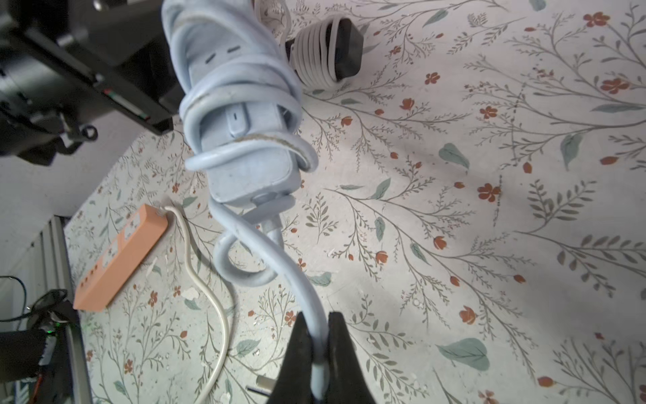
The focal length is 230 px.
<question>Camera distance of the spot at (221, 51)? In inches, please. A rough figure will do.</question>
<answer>Around 4 inches.</answer>
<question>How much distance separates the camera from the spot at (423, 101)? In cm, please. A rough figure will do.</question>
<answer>Around 26 centimetres.</answer>
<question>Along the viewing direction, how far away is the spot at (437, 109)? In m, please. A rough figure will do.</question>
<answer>Around 0.25 metres.</answer>
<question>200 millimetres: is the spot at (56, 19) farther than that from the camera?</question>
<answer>Nope.</answer>
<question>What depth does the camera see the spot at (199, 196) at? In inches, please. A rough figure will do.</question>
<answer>Around 14 inches.</answer>
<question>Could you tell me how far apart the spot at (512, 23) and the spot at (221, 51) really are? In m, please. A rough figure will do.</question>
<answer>Around 0.32 metres.</answer>
